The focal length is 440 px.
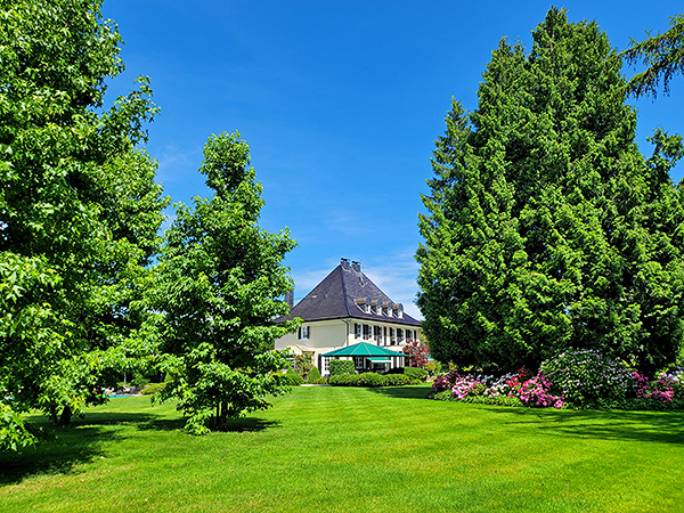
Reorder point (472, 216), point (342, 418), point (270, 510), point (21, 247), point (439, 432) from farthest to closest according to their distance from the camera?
point (472, 216), point (342, 418), point (439, 432), point (21, 247), point (270, 510)

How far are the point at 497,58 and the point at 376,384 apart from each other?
22603mm

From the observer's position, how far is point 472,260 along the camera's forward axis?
19953 millimetres

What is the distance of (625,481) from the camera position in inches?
261

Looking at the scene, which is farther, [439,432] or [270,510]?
[439,432]

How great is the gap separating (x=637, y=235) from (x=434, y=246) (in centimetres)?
869

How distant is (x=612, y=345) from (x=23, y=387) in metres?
19.4

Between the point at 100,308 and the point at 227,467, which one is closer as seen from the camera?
the point at 227,467

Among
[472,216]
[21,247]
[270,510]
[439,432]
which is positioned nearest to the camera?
[270,510]

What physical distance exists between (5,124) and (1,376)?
3873 mm

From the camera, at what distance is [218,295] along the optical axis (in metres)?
12.1

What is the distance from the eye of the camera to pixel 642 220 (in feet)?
60.5

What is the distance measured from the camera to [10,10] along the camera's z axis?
7.55 m

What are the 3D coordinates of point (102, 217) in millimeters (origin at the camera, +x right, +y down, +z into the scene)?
(-7437, -1219, 13594)

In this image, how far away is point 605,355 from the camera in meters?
17.7

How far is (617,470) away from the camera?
7258 mm

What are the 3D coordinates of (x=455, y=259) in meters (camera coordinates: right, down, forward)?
(5.35, 0.13, 20.69)

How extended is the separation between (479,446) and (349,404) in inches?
433

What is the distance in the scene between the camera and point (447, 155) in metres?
28.2

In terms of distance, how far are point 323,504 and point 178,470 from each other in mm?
3380

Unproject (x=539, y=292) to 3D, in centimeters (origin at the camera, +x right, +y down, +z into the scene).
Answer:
(807, 146, 1789)

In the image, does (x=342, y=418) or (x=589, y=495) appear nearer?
(x=589, y=495)

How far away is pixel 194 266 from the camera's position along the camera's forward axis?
11977 mm
